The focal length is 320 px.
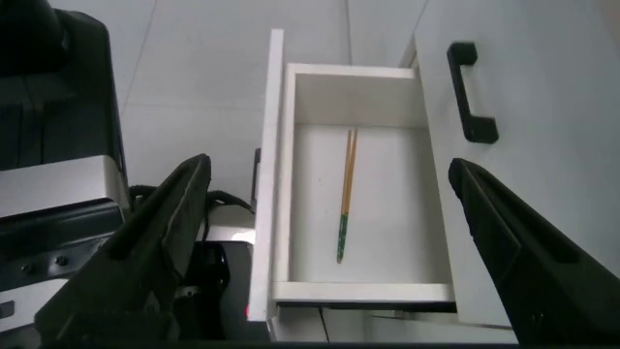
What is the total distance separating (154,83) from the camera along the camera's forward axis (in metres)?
1.041

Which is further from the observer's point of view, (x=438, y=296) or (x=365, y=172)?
(x=365, y=172)

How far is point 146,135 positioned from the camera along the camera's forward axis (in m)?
0.965

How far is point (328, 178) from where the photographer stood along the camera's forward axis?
519 millimetres

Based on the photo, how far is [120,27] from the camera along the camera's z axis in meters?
1.146

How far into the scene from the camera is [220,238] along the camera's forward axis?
645 millimetres

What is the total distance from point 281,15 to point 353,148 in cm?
79.6

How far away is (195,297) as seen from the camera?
0.620 m

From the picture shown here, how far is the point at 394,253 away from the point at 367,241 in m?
0.043

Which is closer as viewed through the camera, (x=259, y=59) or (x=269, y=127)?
(x=269, y=127)

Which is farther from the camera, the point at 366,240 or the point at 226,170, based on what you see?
the point at 226,170

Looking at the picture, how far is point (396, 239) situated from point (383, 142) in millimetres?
170

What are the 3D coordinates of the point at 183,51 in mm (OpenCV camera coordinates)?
(-439, -428, 1093)

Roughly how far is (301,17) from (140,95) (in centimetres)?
60.4

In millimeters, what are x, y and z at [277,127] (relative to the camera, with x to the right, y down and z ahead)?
(-39, -57, 385)

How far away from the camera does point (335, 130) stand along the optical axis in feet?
1.810

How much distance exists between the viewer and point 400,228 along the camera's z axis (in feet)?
1.567

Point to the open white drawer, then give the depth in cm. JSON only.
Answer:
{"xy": [274, 174], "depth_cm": 36.5}
